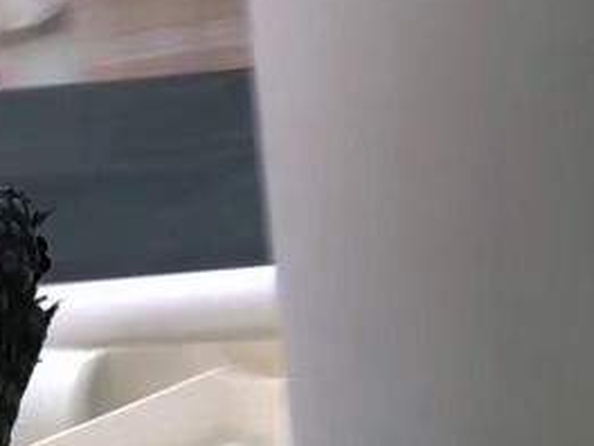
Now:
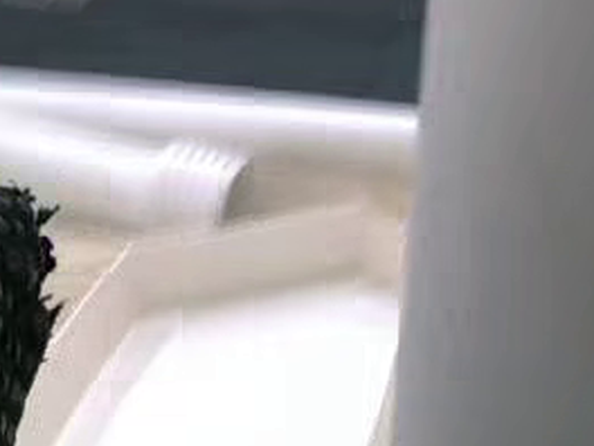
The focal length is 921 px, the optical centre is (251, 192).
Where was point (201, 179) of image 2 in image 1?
[56, 375]
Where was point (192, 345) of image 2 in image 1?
out of view
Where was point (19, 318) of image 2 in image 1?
on the gripper
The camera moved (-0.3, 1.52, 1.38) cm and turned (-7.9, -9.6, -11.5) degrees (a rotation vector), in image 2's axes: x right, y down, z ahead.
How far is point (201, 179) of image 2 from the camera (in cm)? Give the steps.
In image 1: (56, 375)
Lens distortion: small
Corrected for the turn = (56, 375) rotated by (7.9, 9.6, 11.5) degrees = (195, 218)
Disparity in y = 218 - 179 = 39 px
Pixels from centre = 218 - 192 = 26 px
Depth = (focal length · move down - pixels from centre · move ahead) / disparity = (921 · 1.52 - 26 · 1.38) / 39 = (1399.92 - 35.88) / 39 = 1364.04 / 39 = 35.0 cm
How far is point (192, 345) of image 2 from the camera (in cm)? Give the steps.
In image 1: out of view, so can't triangulate
Depth ≈ 32.1 cm
